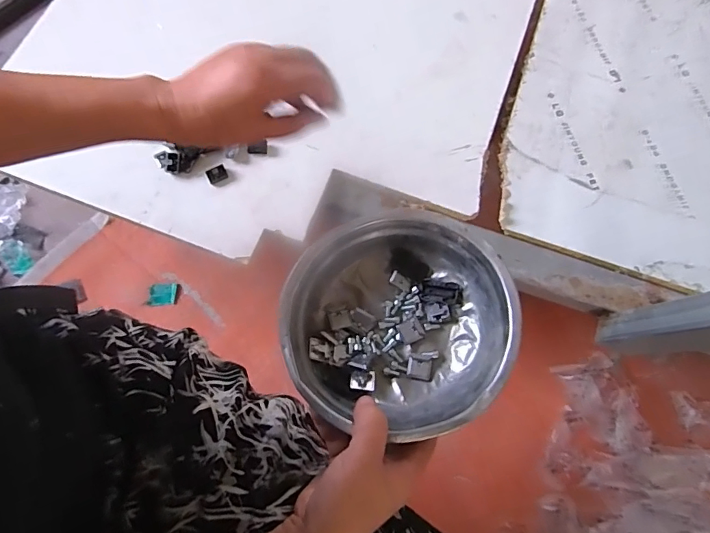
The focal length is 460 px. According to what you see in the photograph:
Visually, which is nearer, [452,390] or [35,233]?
[452,390]

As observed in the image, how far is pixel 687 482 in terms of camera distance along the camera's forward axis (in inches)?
28.12

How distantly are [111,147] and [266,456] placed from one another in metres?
0.503

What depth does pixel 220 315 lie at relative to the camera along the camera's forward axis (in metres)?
0.840

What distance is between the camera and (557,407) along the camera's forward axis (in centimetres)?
81.1

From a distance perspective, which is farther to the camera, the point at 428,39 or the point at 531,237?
the point at 428,39

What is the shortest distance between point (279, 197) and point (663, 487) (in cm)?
72.1

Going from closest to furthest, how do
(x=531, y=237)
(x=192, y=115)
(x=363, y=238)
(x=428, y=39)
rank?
1. (x=192, y=115)
2. (x=363, y=238)
3. (x=531, y=237)
4. (x=428, y=39)

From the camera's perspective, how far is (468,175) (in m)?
0.672

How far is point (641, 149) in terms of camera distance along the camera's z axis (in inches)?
27.84

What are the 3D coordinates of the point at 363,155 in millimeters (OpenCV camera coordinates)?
(12, -161, 674)

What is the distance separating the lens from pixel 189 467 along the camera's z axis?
37.6 centimetres

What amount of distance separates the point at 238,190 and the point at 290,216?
84mm

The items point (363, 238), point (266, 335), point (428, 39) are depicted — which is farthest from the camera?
point (266, 335)

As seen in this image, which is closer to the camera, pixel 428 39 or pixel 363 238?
pixel 363 238

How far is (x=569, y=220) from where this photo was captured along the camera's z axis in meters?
0.663

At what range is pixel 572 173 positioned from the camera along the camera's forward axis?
690 mm

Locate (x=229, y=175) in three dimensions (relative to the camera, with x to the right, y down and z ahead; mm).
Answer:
(-180, -129, 653)

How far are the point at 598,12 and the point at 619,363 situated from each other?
1.957 feet

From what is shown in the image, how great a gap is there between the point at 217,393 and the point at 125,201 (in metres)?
0.356

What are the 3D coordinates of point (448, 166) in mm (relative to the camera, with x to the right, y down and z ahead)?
(134, -144, 674)

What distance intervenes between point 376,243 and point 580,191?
1.362 ft

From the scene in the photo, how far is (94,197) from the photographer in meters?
0.633
